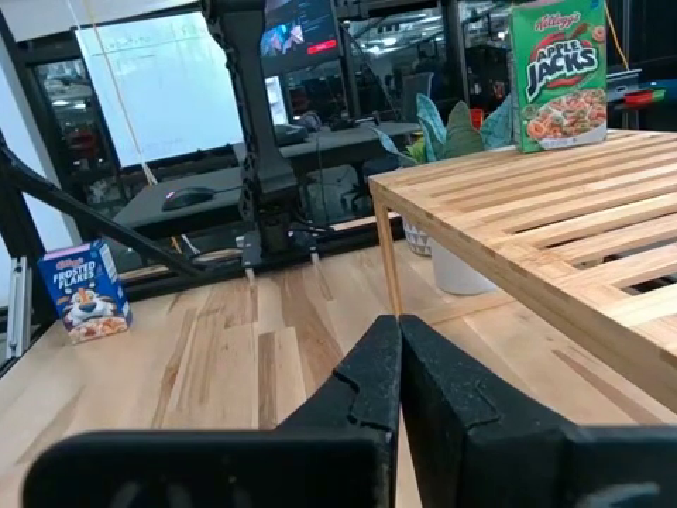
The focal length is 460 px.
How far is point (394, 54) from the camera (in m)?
3.243
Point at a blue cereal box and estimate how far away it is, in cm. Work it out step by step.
Position in the image: (78, 270)
Endpoints: (70, 249), (102, 337)
Apparent size = sqrt((102 - 70)^2 + (337 - 249)^2) = 94 px
True size: about 12.4 cm
Depth = focal length * true size / apparent size = 460 * 12.4 / 94 = 60.7 cm
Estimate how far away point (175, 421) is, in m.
0.416
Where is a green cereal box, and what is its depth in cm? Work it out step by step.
Position in the image: (557, 28)
Endpoints: (512, 76), (605, 76)
Apparent size = 605 - 512 = 93 px
True size: about 7.9 cm
Depth = focal length * true size / apparent size = 460 * 7.9 / 93 = 39.1 cm
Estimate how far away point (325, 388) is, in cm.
6.8
